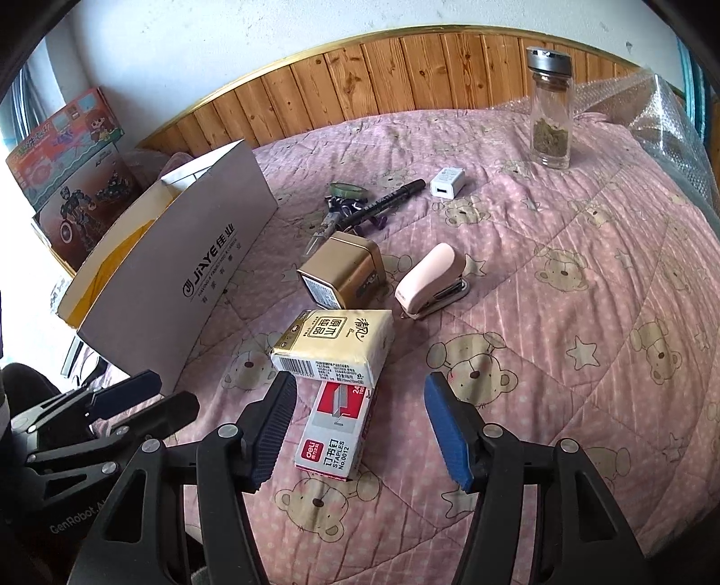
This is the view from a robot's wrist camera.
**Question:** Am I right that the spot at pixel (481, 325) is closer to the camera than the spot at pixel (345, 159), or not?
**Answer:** yes

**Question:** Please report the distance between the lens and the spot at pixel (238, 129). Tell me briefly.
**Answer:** 0.636 m or so.

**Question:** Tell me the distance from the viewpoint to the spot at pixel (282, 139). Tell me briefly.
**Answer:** Somewhere near 0.639 m.

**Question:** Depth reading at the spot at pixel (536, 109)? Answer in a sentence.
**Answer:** It's about 0.265 m away.

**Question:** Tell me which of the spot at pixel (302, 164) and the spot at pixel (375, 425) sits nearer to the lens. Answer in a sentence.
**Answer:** I'd say the spot at pixel (375, 425).

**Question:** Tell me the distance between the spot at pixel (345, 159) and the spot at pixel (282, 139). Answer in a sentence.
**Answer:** I'd say 0.340 m.

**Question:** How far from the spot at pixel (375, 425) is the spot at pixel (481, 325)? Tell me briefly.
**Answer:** Straight line: 0.104 m.

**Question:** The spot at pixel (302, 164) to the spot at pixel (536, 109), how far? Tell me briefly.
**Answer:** Approximately 0.423 m.

